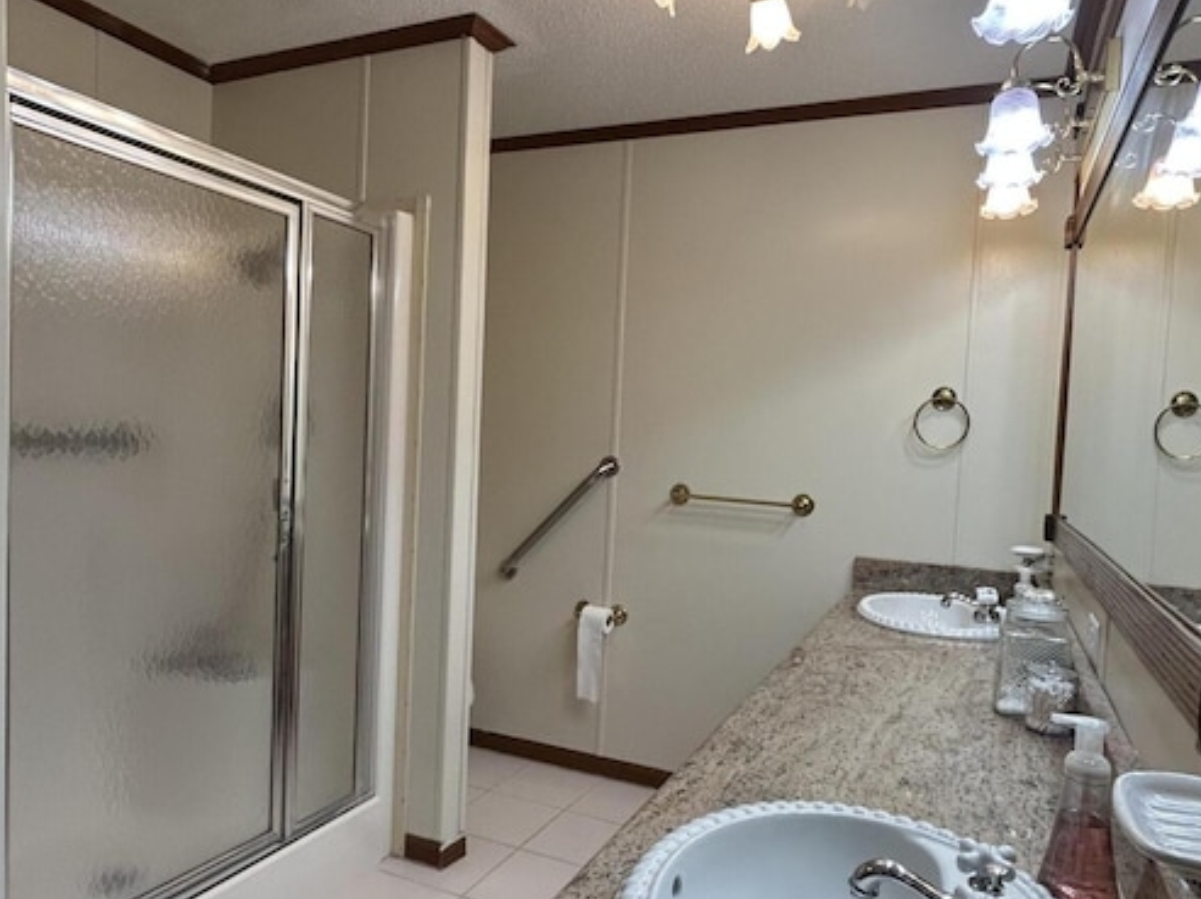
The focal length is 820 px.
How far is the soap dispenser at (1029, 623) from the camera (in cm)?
140.7
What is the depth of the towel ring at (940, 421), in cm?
247.4
